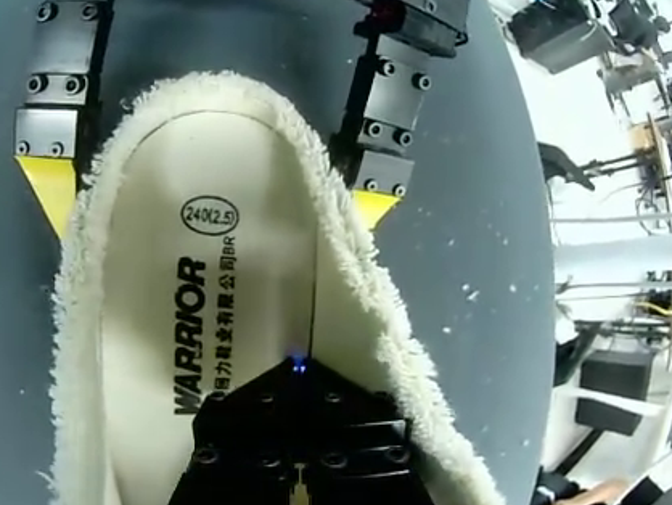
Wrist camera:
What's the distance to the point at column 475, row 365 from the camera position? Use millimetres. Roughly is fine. 176
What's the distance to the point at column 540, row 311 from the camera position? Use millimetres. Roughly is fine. 214
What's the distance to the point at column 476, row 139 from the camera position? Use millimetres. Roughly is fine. 192
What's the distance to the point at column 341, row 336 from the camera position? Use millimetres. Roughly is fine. 96
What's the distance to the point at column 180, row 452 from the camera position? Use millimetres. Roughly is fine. 84
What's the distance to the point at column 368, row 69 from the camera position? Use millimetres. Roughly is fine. 94
